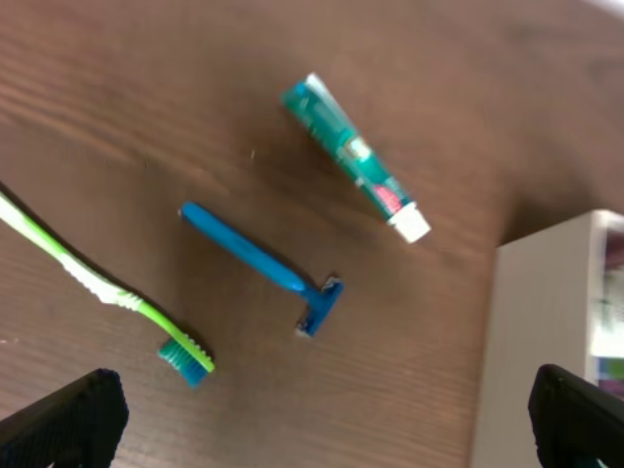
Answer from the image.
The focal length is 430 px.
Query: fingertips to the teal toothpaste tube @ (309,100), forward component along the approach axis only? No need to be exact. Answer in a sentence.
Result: Depth-wise, along the approach, the teal toothpaste tube @ (309,100) lies in front of the fingers by 25 cm.
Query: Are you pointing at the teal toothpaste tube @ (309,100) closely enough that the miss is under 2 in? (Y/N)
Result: Y
